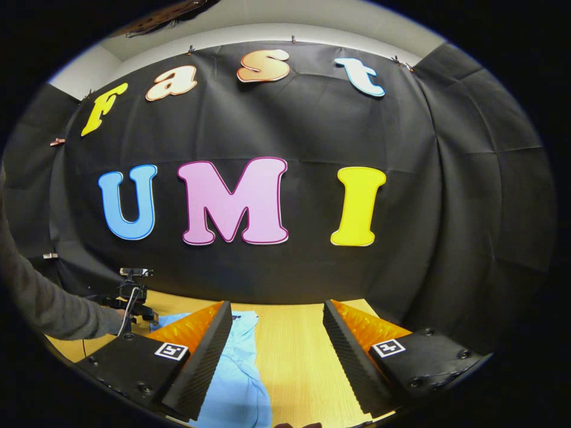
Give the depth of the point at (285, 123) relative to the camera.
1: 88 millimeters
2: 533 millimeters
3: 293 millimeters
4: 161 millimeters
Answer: 2
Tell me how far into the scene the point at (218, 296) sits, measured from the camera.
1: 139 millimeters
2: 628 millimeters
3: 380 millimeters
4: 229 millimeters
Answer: 2
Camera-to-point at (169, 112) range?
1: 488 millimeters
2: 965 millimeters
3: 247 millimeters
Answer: 1
